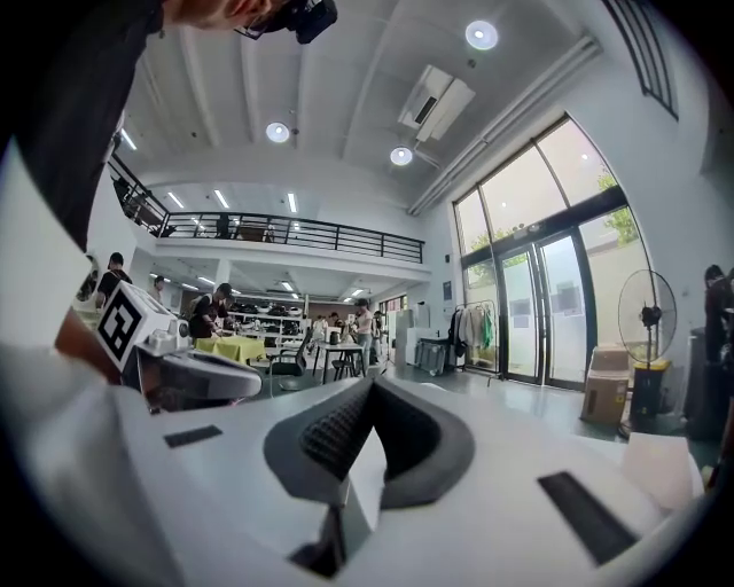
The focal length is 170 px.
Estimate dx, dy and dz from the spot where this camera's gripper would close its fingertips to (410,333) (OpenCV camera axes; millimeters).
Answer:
(1055, 1119, 4635)

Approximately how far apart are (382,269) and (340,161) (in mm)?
3842

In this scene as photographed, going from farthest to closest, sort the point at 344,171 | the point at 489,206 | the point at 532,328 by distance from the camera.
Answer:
the point at 344,171 > the point at 489,206 > the point at 532,328

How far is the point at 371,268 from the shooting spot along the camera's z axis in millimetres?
4433

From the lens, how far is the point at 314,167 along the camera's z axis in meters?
4.542

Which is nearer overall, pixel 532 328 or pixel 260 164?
pixel 532 328

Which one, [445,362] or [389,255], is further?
[389,255]

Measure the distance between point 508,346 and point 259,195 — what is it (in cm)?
891.3

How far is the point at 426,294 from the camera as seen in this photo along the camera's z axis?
504.3cm

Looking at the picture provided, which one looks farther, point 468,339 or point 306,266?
point 306,266

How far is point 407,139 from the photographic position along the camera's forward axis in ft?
12.415

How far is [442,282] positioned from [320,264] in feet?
10.310

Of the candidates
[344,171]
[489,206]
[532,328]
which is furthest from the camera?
[344,171]

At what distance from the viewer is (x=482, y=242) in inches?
141.70

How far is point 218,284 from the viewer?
330.8cm

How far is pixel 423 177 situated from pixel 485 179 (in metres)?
2.215

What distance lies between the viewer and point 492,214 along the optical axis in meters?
3.288

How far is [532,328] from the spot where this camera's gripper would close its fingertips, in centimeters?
364.6

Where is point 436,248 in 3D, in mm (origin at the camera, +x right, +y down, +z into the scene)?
(1827, -1247, 4734)

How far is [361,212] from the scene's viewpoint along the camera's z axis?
496.2 cm

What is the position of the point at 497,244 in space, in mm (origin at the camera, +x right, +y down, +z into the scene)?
(2624, -989, 3136)

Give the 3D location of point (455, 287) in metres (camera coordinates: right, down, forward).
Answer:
(1.993, -0.104, 3.922)

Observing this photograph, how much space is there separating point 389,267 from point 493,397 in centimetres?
364.5

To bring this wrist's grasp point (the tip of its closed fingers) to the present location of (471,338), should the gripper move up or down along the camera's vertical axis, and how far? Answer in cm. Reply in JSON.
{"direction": "down", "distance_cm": 86.1}

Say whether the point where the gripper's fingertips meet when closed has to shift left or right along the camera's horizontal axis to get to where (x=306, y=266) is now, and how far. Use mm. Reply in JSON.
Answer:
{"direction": "left", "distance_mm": 1574}

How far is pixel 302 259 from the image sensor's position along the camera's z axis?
3947 millimetres

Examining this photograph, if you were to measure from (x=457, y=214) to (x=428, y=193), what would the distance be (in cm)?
103.7
